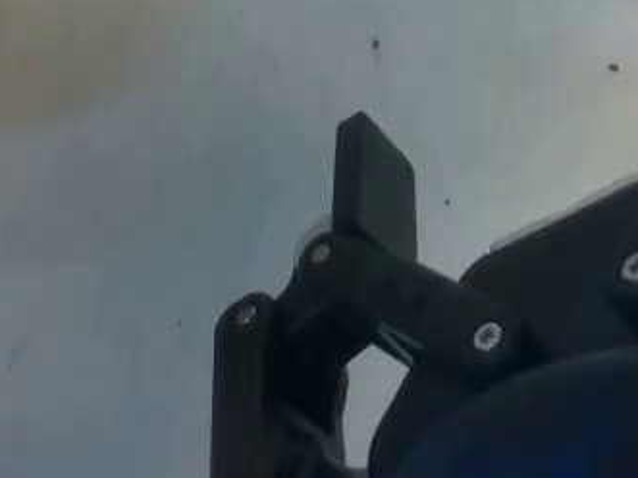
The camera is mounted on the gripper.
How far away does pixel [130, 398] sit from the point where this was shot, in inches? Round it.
Around 15 inches.

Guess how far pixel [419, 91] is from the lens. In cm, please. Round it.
Around 32 centimeters.

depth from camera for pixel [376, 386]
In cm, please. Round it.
Around 39 centimeters.

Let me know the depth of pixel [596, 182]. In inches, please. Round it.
Around 14 inches.

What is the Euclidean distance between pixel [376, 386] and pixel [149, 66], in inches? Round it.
Around 5 inches.

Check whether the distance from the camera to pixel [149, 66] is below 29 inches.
Yes.

